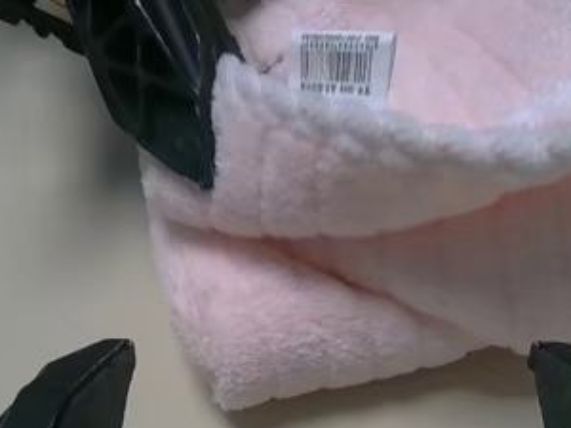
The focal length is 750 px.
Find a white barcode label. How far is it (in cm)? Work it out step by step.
Position in the image: (343, 58)
Endpoints: (297, 68), (393, 68)
Span in the image = 393 - 297 = 96 px
Real span ≈ 2.1 cm
Depth = focal length × real span / span in the image = 750 × 2.1 / 96 = 16.4 cm
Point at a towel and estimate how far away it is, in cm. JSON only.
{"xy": [452, 174], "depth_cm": 13.9}
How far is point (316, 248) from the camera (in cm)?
16.6
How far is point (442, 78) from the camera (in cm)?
16.0
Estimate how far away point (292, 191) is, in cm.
15.3
